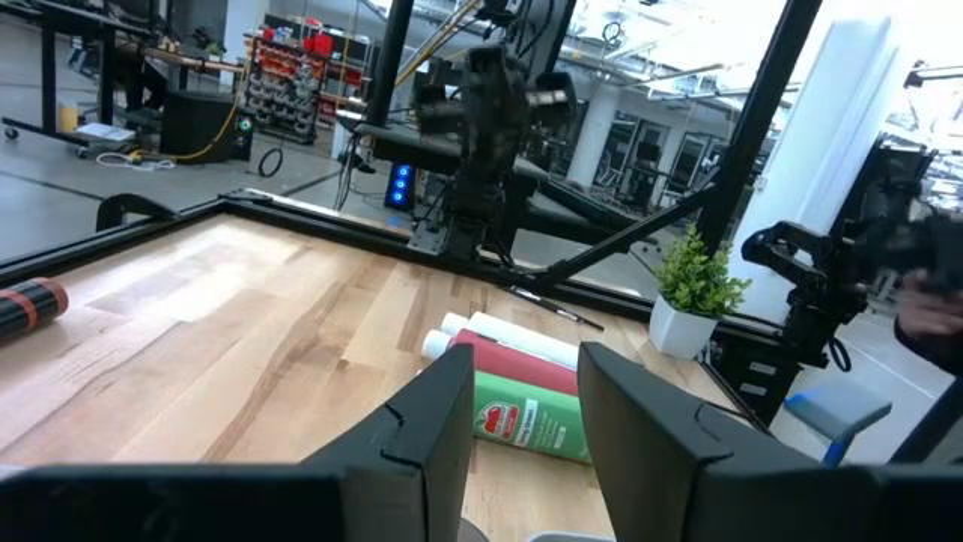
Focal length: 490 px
How far forward along the tool axis does the white cap at pixel 429,345 sit relative to the gripper's fingertips (cm)?
Answer:
31.9
Project the fingertip-to-green bottle at pixel 527,414 vector onto the approach axis: how long is it (cm)?
Answer:
21.6
For the white cap at pixel 429,345, what's the left/right correction for the gripper (cm)? Count left as positive.
Answer:
6.5
Relative to the claw's center line in the wrist camera, how far up or down is the green bottle at pixel 527,414 (cm)? Positive means down.
Answer:
17.1
